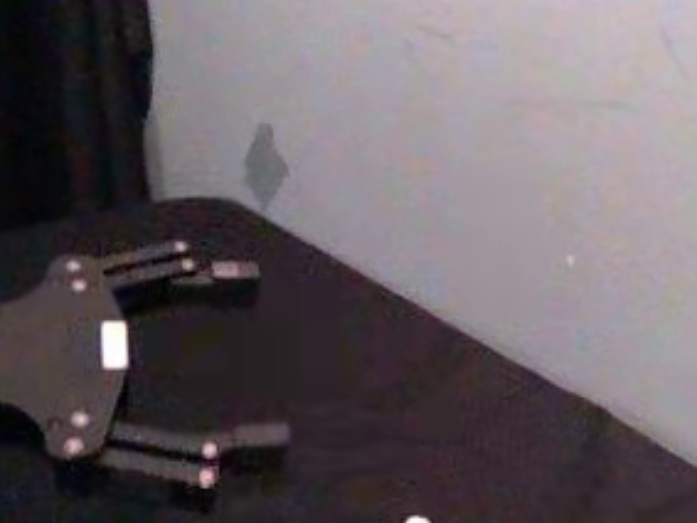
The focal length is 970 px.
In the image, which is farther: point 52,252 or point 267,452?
point 52,252

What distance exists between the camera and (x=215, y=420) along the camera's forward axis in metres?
0.533

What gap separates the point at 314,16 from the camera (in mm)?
691

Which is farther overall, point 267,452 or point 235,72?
point 235,72

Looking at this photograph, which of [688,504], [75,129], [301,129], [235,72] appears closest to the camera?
[688,504]

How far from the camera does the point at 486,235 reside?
1.937 ft

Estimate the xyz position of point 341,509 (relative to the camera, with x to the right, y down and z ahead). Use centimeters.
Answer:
(-0.3, 11.7, 45.7)

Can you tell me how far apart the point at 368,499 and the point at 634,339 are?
0.546 feet

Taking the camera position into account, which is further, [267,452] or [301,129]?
[301,129]

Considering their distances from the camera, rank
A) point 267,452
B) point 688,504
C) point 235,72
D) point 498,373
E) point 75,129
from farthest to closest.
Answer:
1. point 75,129
2. point 235,72
3. point 498,373
4. point 688,504
5. point 267,452

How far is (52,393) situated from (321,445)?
218 mm

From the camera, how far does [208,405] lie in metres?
0.546

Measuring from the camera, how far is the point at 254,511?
457mm

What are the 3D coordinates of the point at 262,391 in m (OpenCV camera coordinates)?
(-0.049, 0.075, 0.562)

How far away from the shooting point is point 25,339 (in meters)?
0.329

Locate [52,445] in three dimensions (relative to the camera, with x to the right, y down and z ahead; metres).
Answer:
(-0.091, 0.057, 0.300)

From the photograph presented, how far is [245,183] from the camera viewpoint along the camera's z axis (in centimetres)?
83.9

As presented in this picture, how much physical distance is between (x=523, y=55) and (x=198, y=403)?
264 millimetres

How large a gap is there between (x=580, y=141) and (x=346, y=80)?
215 mm

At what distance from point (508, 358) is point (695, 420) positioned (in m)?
0.131

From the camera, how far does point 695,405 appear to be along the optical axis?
1.593ft

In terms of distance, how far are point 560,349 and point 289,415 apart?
6.35 inches

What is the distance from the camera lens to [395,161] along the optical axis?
0.651m
